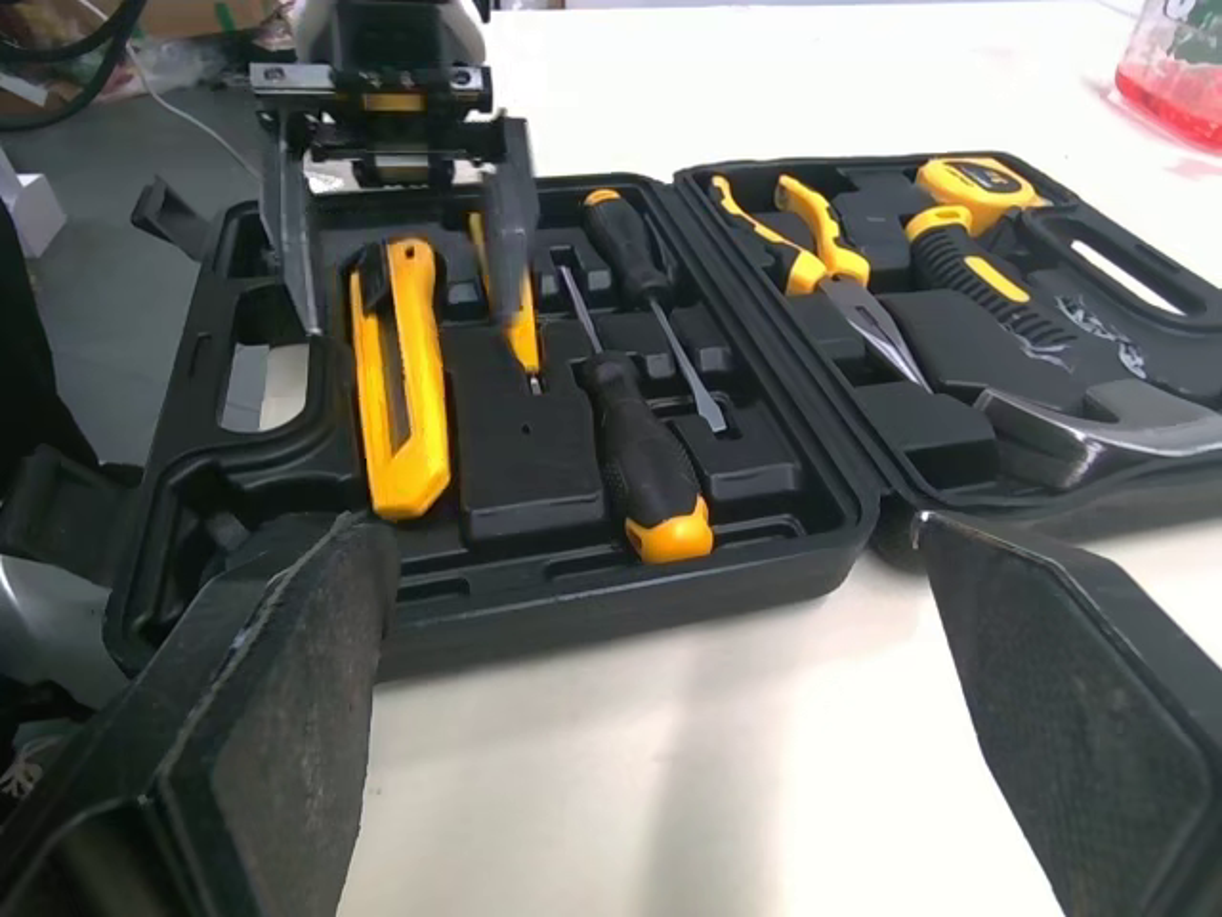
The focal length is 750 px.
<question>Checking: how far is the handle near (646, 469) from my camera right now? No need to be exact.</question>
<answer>The handle near (646, 469) sits about 8 inches away.</answer>
